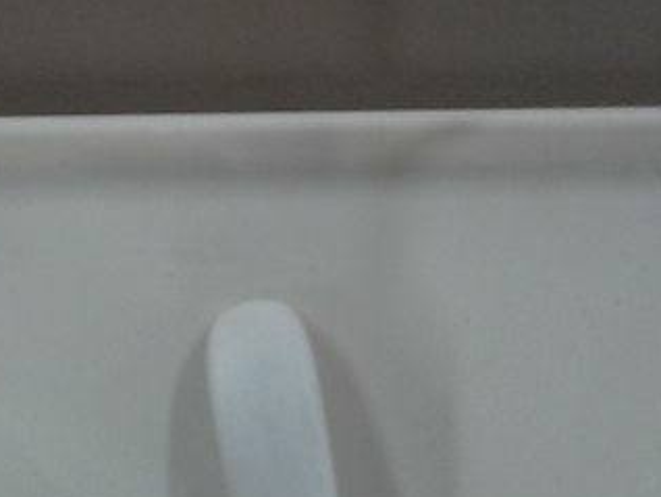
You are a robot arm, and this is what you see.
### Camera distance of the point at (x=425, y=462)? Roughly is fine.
About 17 centimeters.

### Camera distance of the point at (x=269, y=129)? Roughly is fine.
About 16 centimeters.

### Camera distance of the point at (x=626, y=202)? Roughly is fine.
About 17 centimeters.

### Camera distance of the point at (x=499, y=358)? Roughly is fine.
About 17 centimeters.

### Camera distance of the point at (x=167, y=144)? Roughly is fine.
About 16 centimeters.

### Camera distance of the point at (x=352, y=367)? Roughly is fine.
About 17 centimeters.

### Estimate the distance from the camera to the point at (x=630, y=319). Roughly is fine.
Depth: 17 centimeters.

